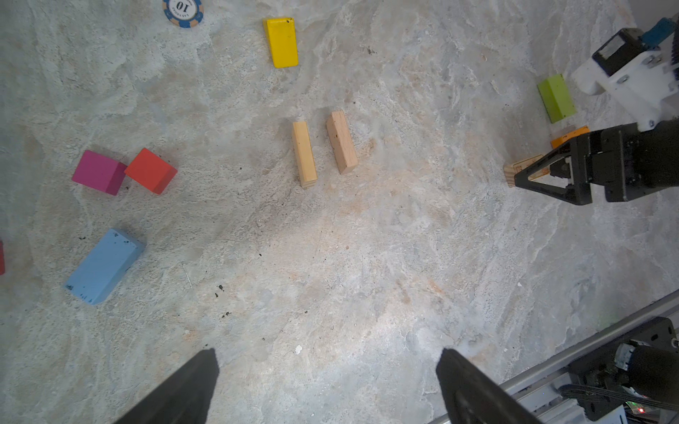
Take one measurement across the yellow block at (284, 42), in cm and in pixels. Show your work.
Real size ≈ 3.0 cm
Opposite edges: (269, 44), (295, 41)
Size in the image = √((295 − 269)² + (44 − 41)²) = 26 px
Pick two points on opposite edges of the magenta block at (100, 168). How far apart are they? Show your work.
Real size ≈ 2.9 cm
Opposite edges: (94, 188), (105, 157)
Size in the image = √((105 − 94)² + (188 − 157)²) = 33 px
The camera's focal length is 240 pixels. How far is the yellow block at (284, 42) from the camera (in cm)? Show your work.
Distance from the camera = focal length × real size / size in the image = 240 × 3.0 / 26 = 27.7 cm
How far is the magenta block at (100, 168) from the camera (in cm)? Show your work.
Distance from the camera = focal length × real size / size in the image = 240 × 2.9 / 33 = 21.1 cm
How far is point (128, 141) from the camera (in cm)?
24.2
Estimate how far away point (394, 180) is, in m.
0.30
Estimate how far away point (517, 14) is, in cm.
36.2
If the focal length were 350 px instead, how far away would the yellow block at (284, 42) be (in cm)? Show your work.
Distance from the camera = focal length × real size / size in the image = 350 × 3.0 / 26 = 40.4 cm
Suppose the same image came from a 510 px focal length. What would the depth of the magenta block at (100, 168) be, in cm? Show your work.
Distance from the camera = focal length × real size / size in the image = 510 × 2.9 / 33 = 44.8 cm
